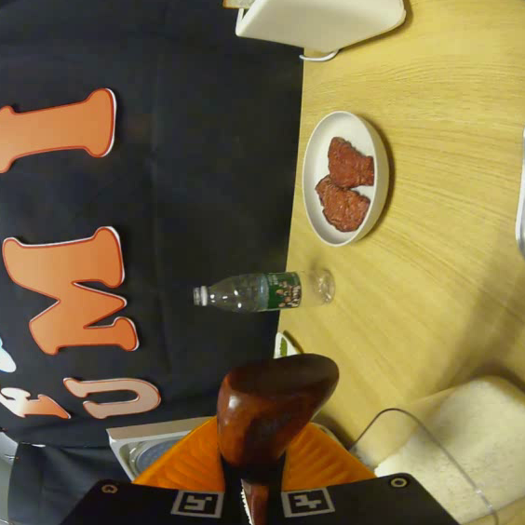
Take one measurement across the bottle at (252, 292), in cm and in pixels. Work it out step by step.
True size ~ 20.6 cm
Opposite edges: (193, 297), (333, 286)
Size in pixels = sqrt((333 - 193)**2 + (297 - 286)**2) = 140 px
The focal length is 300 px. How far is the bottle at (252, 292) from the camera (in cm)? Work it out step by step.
Depth = focal length * true size / size in pixels = 300 * 20.6 / 140 = 44.1 cm
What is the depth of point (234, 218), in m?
0.60
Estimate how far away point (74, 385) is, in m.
0.71
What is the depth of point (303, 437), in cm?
10.7
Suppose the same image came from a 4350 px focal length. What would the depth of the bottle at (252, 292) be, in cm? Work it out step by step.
Depth = focal length * true size / size in pixels = 4350 * 20.6 / 140 = 640.1 cm
